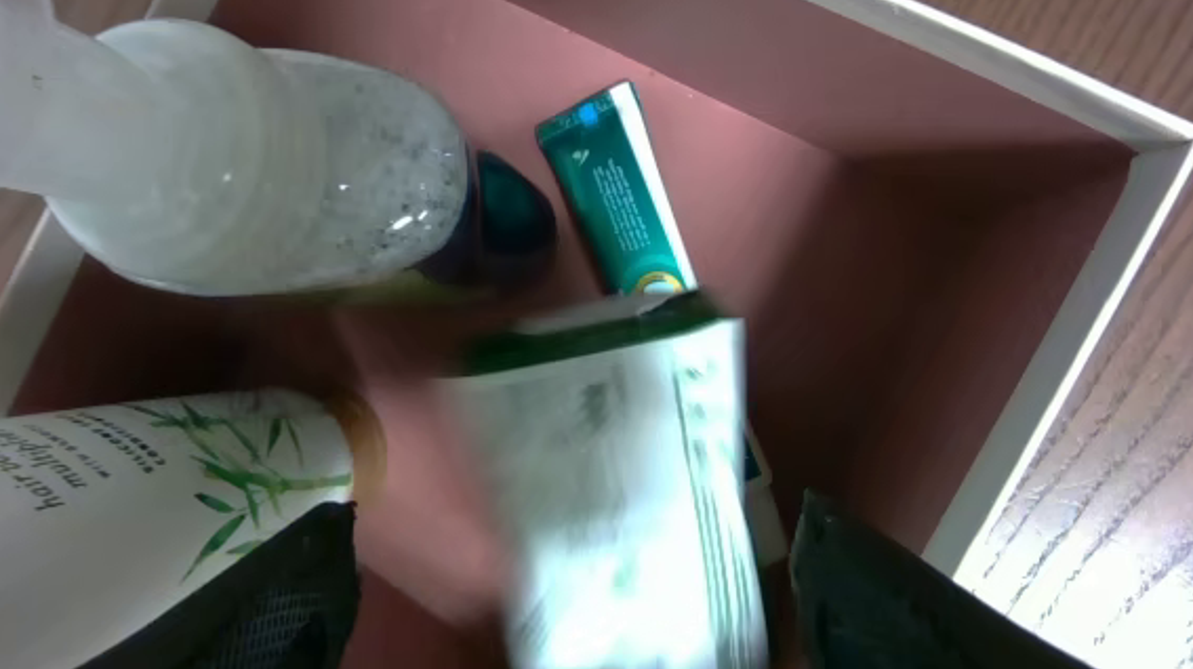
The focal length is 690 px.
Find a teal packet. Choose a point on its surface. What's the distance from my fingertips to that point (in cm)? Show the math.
Where the fingertips would meet: pixel (553, 536), depth ~ 9.5 cm
Teal packet: pixel (594, 135), depth ~ 20.8 cm
Ahead = object depth - fingertip depth = 20.8 - 9.5 = 11.3 cm
Right of the fingertips ~ 1.1 cm
Down from the fingertips ~ -8.2 cm
Total distance = sqrt(ahead**2 + right**2 + down**2) = sqrt(11.3**2 + 1.1**2 + (-8.2)**2) = 14.0 cm
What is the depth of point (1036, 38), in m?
0.20
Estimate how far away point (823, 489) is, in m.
0.20
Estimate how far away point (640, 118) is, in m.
0.21
